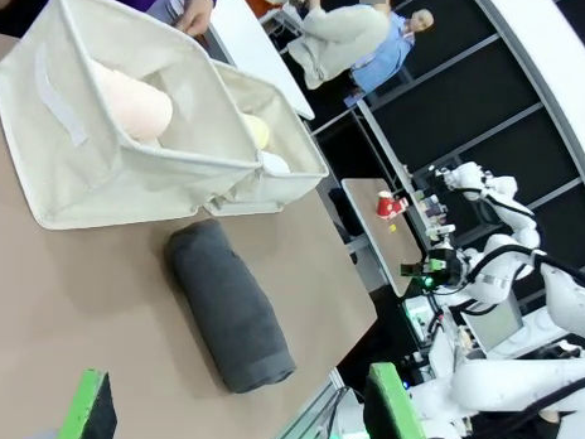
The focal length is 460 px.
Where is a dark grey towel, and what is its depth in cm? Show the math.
Position in the image: (232, 310)
Opposite edges: (192, 225), (265, 384)
Apparent size = sqrt((265 - 192)^2 + (384 - 225)^2) = 175 px
True size ≈ 19.9 cm
Distance = focal length * true size / apparent size = 460 * 19.9 / 175 = 52.3 cm
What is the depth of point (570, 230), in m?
3.365
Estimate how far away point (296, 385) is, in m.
0.661
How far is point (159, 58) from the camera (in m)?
0.588
